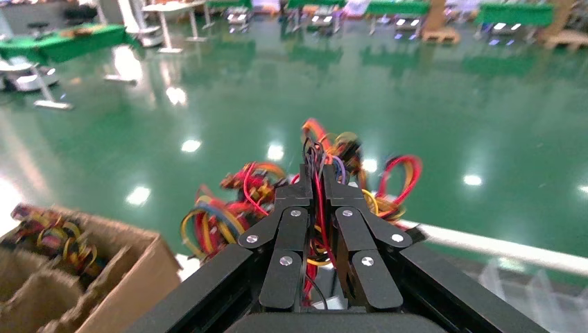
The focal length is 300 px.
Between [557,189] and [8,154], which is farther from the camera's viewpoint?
[8,154]

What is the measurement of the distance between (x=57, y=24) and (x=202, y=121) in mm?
3975

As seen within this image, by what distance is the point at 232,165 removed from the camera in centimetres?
224.5

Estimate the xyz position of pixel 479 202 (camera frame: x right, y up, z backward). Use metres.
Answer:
(1.183, -0.214, -1.942)

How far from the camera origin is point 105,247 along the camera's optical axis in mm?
549

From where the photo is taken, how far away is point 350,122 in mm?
2836

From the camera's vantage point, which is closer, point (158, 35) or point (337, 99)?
point (337, 99)

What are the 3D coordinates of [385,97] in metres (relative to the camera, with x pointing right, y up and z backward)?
(0.975, 0.787, -3.289)

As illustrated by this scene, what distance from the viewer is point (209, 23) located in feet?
19.99

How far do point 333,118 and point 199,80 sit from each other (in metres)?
1.80

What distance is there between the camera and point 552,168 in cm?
221.4

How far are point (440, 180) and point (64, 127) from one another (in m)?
3.20

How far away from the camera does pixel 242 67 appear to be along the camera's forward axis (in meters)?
4.01

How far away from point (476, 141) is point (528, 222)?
94.0cm

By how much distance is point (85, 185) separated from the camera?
205.7 cm

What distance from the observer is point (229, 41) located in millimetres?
5097

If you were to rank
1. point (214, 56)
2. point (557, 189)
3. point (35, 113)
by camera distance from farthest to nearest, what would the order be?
point (214, 56) → point (35, 113) → point (557, 189)

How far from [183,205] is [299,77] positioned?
243.0cm

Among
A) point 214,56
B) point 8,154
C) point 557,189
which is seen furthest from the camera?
point 214,56

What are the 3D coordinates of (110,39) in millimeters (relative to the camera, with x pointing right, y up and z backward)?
(-1939, 1357, -3131)

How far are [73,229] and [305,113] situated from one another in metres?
2.56

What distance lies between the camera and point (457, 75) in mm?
3819

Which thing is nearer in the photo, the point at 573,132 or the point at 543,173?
the point at 543,173
